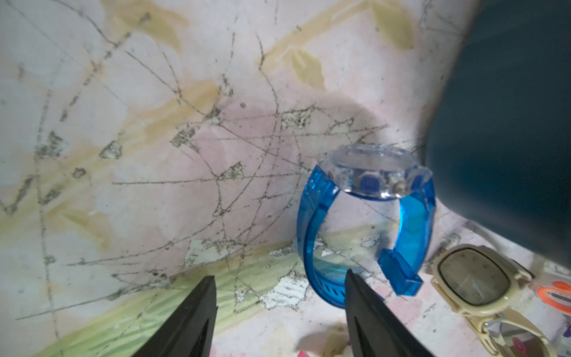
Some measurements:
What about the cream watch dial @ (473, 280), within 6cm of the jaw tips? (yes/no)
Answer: no
